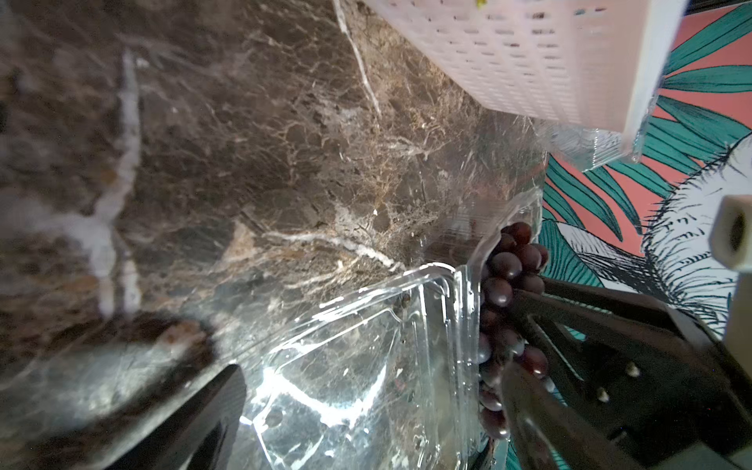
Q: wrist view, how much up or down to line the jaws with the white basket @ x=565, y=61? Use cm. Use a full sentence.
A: In the wrist camera image, the vertical offset of the white basket from the gripper's pointing line is 10 cm up.
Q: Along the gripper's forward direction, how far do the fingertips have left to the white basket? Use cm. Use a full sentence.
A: Projected onto the approach axis, the distance from the fingertips to the white basket comes to 6 cm.
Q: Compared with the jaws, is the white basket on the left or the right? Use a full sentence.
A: The side of the gripper that the white basket is on is the right.
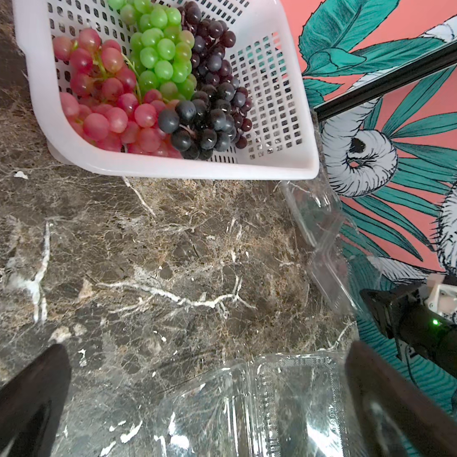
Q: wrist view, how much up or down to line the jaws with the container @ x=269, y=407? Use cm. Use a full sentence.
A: In the wrist camera image, the vertical offset of the container @ x=269, y=407 from the gripper's pointing line is 30 cm down.
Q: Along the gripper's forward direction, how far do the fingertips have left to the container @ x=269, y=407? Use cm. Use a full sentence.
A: Projected onto the approach axis, the distance from the fingertips to the container @ x=269, y=407 comes to 15 cm.
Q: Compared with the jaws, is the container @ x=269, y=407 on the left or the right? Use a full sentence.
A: The side of the gripper that the container @ x=269, y=407 is on is the right.
